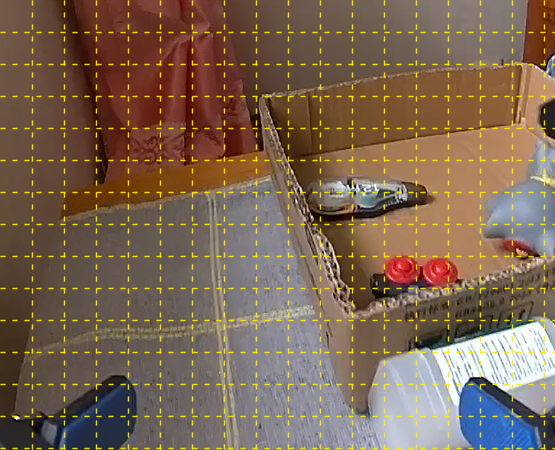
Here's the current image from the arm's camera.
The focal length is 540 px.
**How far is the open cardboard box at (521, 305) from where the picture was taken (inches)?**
9 in from the camera.

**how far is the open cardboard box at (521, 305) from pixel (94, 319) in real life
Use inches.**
They're about 10 in apart.

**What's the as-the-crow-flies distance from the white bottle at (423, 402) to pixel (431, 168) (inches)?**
I get 10 in.

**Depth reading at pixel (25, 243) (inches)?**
Approximately 20 in.

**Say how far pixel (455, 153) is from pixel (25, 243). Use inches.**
16 in or so.

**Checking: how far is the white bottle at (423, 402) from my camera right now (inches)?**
Close to 8 in.

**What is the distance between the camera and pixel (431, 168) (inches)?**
Roughly 17 in from the viewpoint.

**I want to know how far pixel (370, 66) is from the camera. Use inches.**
47 in from the camera.

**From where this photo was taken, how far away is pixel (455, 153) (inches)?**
It's about 17 in away.

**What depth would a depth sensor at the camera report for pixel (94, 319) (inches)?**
I'd estimate 13 in.

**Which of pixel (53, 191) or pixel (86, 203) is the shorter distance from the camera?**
That would be pixel (86, 203).

